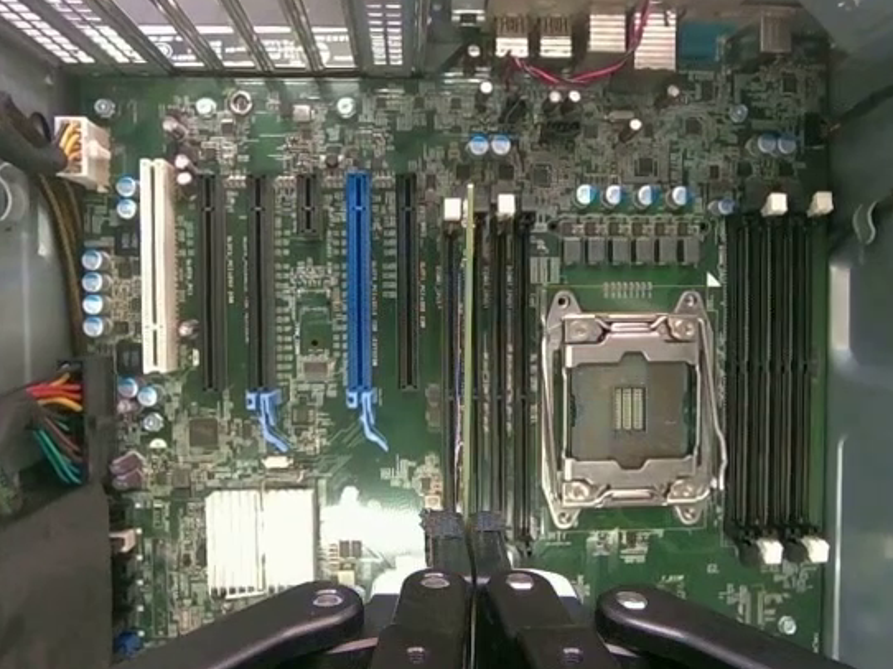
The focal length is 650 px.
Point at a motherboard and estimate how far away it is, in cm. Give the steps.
Pixel: (389, 304)
Edge pixels: (110, 351), (824, 343)
Size in the image = sqrt((824 - 110)^2 + (351 - 343)^2) = 714 px
Physical size ≈ 30.8 cm
Depth = focal length * physical size / size in the image = 650 * 30.8 / 714 = 28.0 cm
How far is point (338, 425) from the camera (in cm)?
27.8
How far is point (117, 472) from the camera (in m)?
0.26
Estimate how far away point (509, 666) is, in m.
0.09
